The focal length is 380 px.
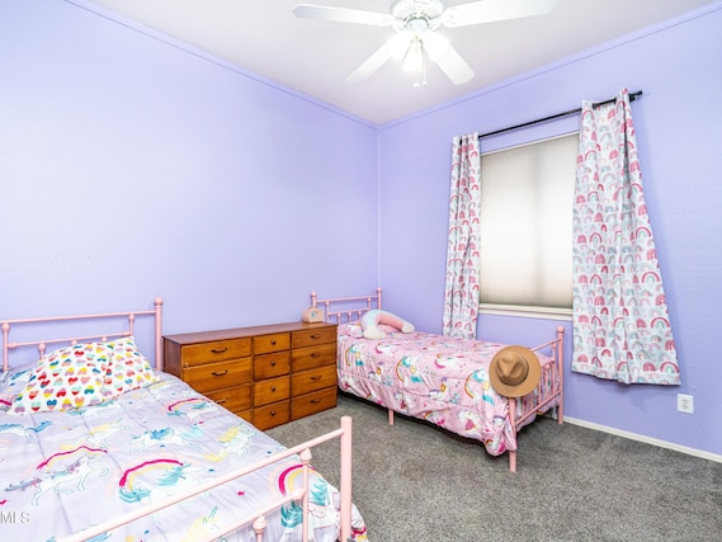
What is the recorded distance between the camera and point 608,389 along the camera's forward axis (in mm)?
2856

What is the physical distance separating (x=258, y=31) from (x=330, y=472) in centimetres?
291

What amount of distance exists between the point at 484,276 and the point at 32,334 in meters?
3.34

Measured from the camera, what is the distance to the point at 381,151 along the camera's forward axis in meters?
4.33

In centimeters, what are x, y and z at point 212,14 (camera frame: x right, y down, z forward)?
(-96, -165, 241)

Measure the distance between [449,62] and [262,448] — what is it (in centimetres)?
217

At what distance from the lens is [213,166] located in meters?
2.93

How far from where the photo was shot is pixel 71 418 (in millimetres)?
1661

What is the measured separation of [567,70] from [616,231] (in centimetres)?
134

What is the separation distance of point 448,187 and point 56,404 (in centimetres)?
339

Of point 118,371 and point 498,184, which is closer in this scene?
point 118,371

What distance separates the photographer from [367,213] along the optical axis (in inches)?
166

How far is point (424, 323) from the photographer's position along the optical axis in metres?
3.96

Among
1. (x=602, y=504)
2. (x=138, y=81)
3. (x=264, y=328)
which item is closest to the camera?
(x=602, y=504)

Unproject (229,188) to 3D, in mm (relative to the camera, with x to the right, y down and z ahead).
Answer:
(-1063, -662, 3016)

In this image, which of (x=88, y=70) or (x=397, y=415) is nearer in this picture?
(x=88, y=70)

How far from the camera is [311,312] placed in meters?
3.38

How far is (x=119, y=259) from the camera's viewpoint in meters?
2.44

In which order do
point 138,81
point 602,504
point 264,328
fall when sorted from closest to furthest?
point 602,504, point 138,81, point 264,328

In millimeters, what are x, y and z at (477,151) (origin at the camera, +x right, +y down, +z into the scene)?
(1048, -1075, 3466)

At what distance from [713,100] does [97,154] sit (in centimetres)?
391

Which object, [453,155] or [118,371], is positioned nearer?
[118,371]

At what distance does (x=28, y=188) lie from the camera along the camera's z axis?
82.9 inches
